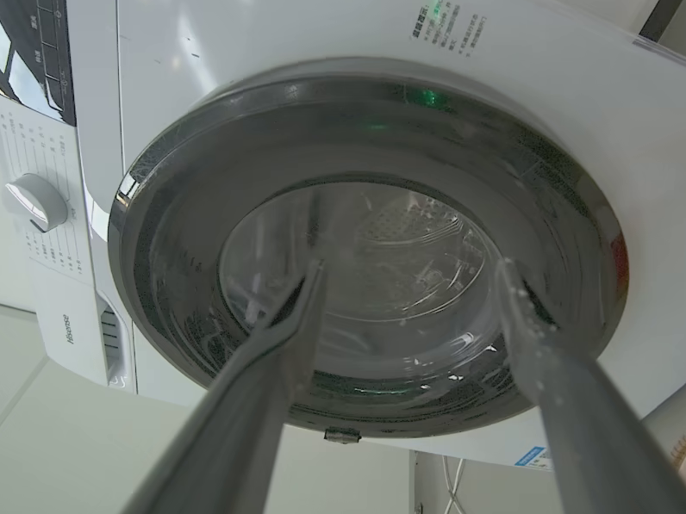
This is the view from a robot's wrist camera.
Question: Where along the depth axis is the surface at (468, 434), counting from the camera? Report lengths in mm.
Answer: ~603 millimetres.

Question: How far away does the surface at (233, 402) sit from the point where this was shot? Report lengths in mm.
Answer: ~81 millimetres.

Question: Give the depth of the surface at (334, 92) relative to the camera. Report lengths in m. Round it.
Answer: ~0.29 metres.

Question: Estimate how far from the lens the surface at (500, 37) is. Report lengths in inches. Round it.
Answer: ~12 inches.

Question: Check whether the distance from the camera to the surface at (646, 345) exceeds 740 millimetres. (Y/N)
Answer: N.

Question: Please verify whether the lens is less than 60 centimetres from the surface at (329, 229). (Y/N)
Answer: Y.

